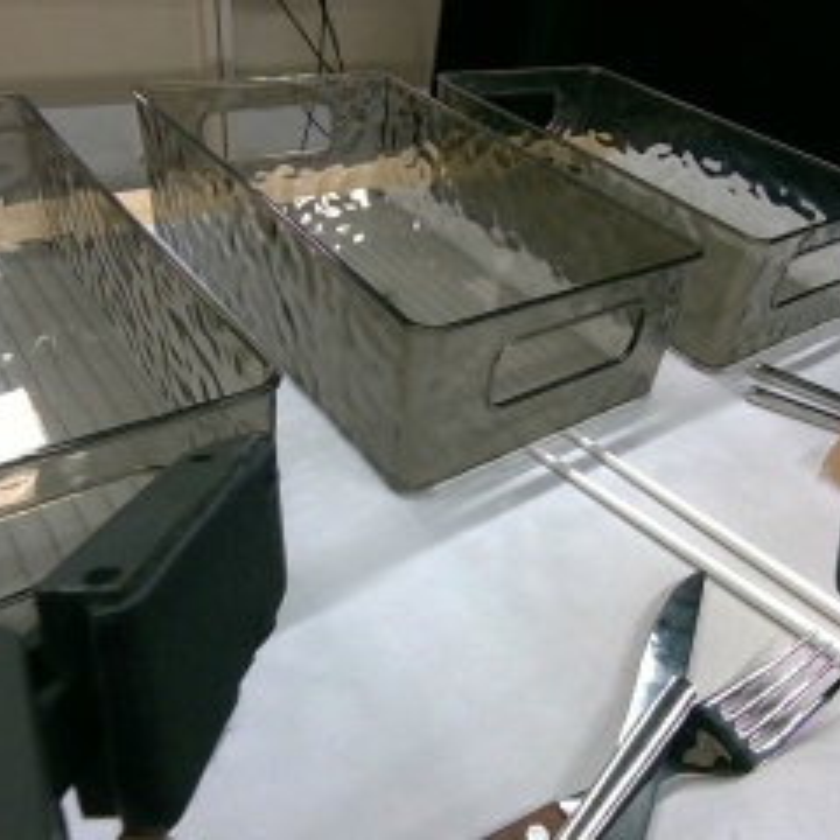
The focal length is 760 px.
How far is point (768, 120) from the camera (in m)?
0.884
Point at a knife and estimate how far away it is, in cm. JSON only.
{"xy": [670, 635], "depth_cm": 25.0}
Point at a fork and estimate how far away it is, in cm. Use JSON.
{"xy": [736, 726], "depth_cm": 23.4}
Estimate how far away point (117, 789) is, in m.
0.067
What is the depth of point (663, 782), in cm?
21.7
